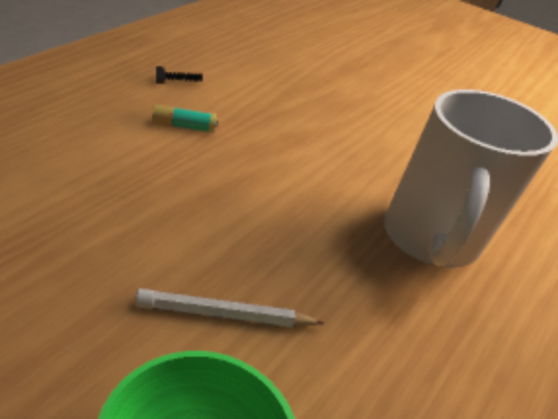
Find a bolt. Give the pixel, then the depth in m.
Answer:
(176, 76), 0.460 m

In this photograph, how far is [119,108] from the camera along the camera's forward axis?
41.9 cm

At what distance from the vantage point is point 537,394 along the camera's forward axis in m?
0.277

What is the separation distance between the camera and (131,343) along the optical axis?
251mm

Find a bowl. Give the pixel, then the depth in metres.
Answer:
(180, 412), 0.221 metres

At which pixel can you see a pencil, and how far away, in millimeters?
[223, 308], 268 millimeters

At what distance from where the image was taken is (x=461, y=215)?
279 millimetres

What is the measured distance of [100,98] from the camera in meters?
0.426

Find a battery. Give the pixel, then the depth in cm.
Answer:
(184, 117), 40.3 cm

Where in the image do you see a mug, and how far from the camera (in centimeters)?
(461, 162), 29.8 centimeters

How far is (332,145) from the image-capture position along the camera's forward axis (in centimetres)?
43.1

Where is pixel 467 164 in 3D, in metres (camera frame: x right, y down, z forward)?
(0.100, -0.022, 0.297)

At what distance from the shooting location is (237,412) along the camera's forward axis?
0.728 ft

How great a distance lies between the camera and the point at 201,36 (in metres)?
0.550
